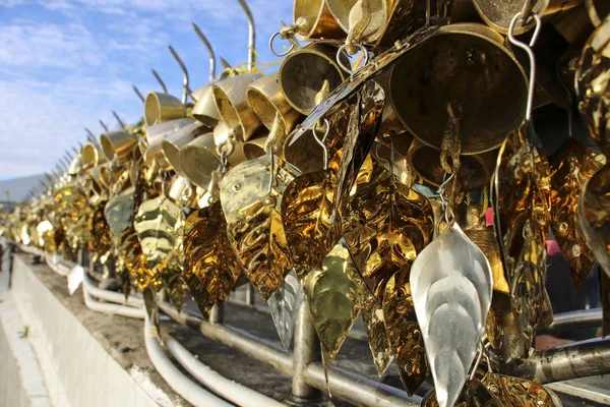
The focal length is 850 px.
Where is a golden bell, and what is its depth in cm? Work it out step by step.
Position in the image: (461, 88)
Edge pixels: (389, 79), (526, 96)
Span in pixels = √((526 - 389)² + (96 - 79)²) = 138 px
True span ≈ 7.7 cm
Depth = focal length × true span / span in pixels = 850 × 7.7 / 138 = 47.4 cm
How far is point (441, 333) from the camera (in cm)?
42.3
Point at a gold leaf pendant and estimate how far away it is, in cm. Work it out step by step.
Position in the image: (258, 219)
Edge pixels: (253, 160), (265, 300)
Span in pixels = √((265 - 253)² + (300 - 160)²) = 141 px
True span ≈ 9.6 cm
Depth = focal length × true span / span in pixels = 850 × 9.6 / 141 = 57.9 cm
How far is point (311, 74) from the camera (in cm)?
58.4
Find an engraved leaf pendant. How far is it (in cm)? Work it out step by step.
Position in the image: (569, 200)
Edge pixels: (571, 137), (575, 288)
Span in pixels = √((575 - 571)² + (288 - 137)²) = 151 px
True span ≈ 8.5 cm
Depth = focal length × true span / span in pixels = 850 × 8.5 / 151 = 47.8 cm
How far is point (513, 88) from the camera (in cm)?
46.7
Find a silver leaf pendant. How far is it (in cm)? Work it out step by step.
Position in the image: (286, 307)
Edge pixels: (282, 344), (293, 270)
Span in pixels = √((293 - 282)² + (344 - 270)²) = 75 px
True span ≈ 5.3 cm
Depth = focal length × true span / span in pixels = 850 × 5.3 / 75 = 60.1 cm
